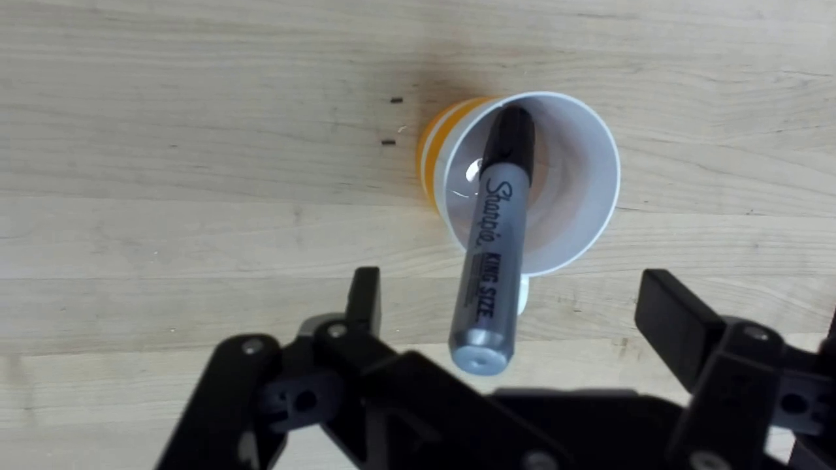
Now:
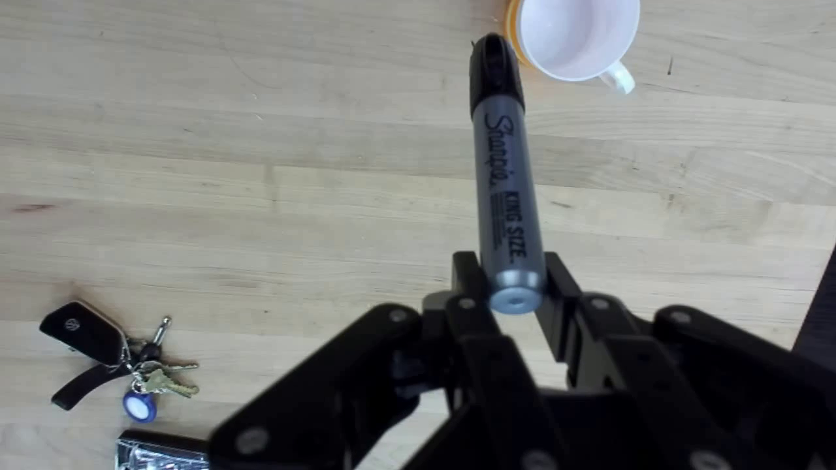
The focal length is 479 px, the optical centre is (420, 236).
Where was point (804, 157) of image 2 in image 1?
[776, 279]
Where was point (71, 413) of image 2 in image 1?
out of view
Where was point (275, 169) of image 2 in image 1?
[27, 361]
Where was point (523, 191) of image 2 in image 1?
moved
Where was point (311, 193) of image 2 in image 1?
[94, 391]
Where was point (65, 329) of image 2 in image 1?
out of view
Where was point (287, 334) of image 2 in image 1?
out of view
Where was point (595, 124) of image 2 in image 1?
hidden
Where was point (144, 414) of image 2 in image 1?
out of view
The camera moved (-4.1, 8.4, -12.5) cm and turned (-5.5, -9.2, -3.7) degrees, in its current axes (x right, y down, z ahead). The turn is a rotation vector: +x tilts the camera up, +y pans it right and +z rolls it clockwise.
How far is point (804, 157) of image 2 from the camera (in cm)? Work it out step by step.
Same point in image 1: (776, 279)
Lens distortion: small
Corrected for the turn = (776, 279) rotated by (5.5, 9.2, 3.7) degrees = (907, 265)
Parallax in y = 265 - 157 = 108 px
Pixels from centre = 265 - 236 = 29 px
Depth = (focal length · move down - pixels from centre · move ahead) / parallax = (479 · 8.4 - 29 · (-12.5)) / 108 = (4023.6 - (-362.5)) / 108 = 4386.1 / 108 = 40.6 cm
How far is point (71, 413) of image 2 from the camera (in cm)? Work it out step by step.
Same point in image 1: out of view, so can't triangulate
Depth by eye ≈ 50.0 cm
